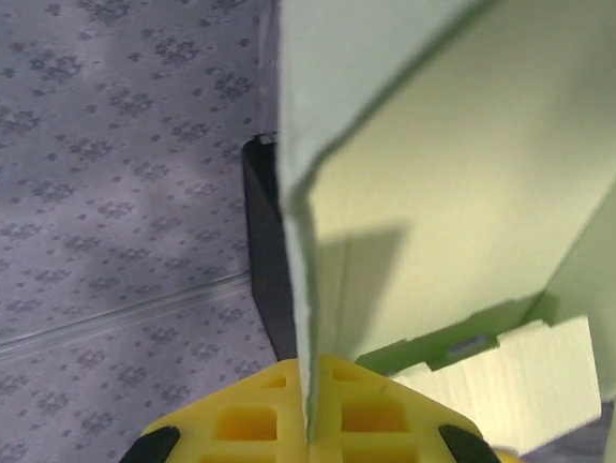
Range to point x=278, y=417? Around 7.1 centimeters.
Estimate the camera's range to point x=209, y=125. Around 58.2 centimeters.
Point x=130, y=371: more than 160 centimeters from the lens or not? Nope.
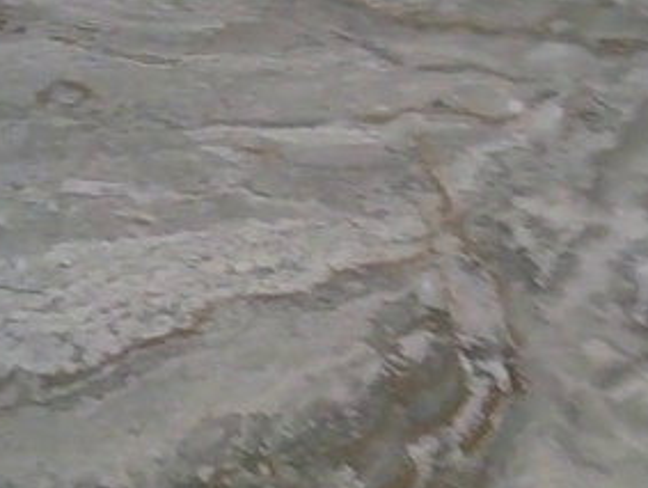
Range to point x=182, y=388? Around 18.7 centimeters.
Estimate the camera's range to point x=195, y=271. Around 20.7 centimeters.
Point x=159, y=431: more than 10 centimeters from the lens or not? Yep.
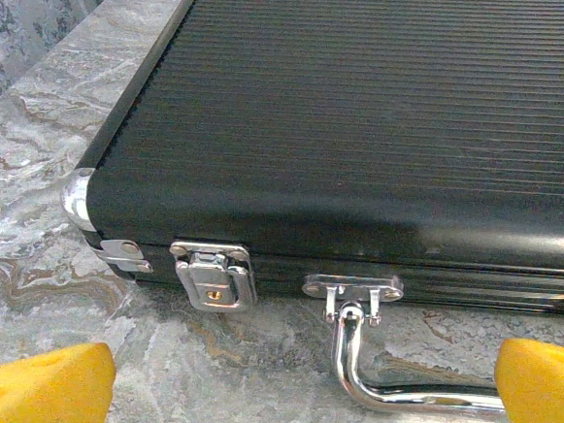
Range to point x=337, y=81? Around 15.4 centimeters.
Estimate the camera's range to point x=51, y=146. Around 24.1 centimeters.
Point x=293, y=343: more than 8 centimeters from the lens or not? Yep.
